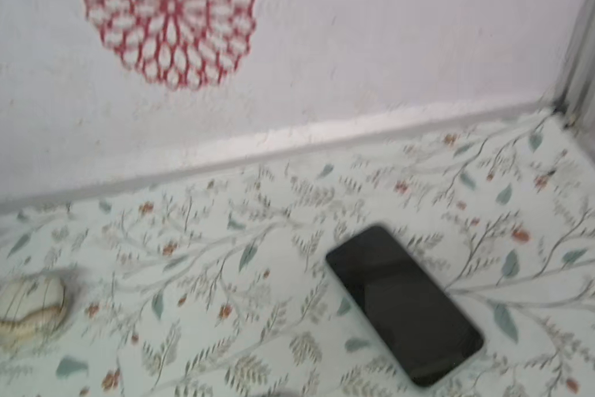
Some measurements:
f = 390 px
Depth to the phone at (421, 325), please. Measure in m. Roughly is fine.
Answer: roughly 0.32 meters
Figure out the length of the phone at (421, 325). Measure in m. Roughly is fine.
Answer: roughly 0.14 meters
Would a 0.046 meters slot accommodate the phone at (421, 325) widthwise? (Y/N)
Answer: N
